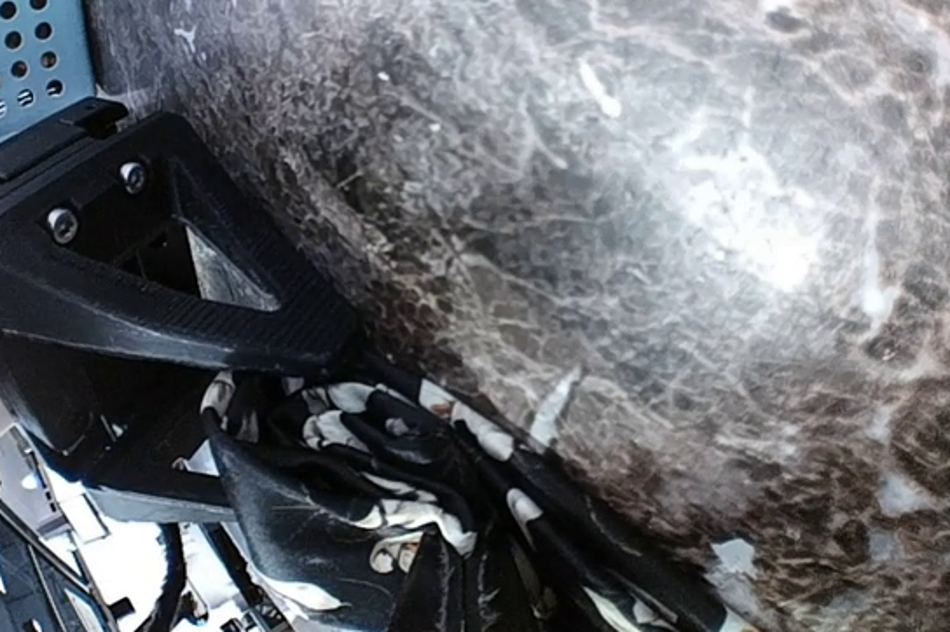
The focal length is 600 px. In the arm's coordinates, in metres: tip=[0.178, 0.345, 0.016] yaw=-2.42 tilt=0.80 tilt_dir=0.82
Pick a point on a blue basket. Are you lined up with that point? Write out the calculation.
Blue basket: at (0, 75)
Spot straight below the gripper: (503, 517)
Offset right in the picture: about -0.271 m
Offset up in the picture: about 0.056 m
Picture right, in the arm's axes = (cos(yaw), sin(yaw)) = (cos(-2.42), sin(-2.42)) = (-0.751, -0.661)
Picture up, in the arm's axes = (-sin(yaw), cos(yaw)) = (0.661, -0.751)
Move = offset right * picture right + offset up * picture up = -0.271 * (-0.751, -0.661) + 0.056 * (0.661, -0.751) = (0.241, 0.137) m
Goal = tip + move = (0.178, 0.345) + (0.241, 0.137) = (0.419, 0.482) m
Length of the move = sqrt(0.241^2 + 0.137^2) = 0.277 m
Lined up (within 0.02 m)? 0.277 >= 0.02, so no
